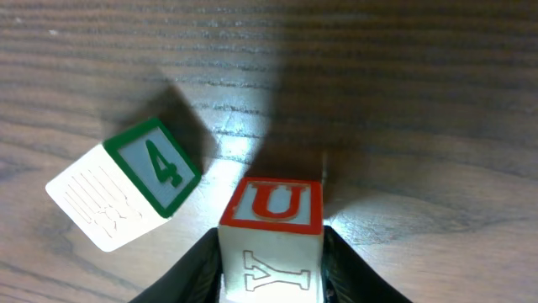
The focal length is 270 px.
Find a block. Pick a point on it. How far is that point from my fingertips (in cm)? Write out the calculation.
Where the fingertips would meet: at (265, 250), depth ≈ 9.5 cm
Block: at (120, 190), depth ≈ 8.0 cm
Forward = object depth - fingertip depth = 8.0 - 9.5 = -1.5 cm
Right of the fingertips ≈ -4.3 cm
Down from the fingertips ≈ -2.3 cm
Distance = √(forward² + right² + down²) = √((-1.5)² + (-4.3)² + (-2.3)²) = 5.1 cm
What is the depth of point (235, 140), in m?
0.099
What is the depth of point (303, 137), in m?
0.094
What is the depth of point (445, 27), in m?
0.074
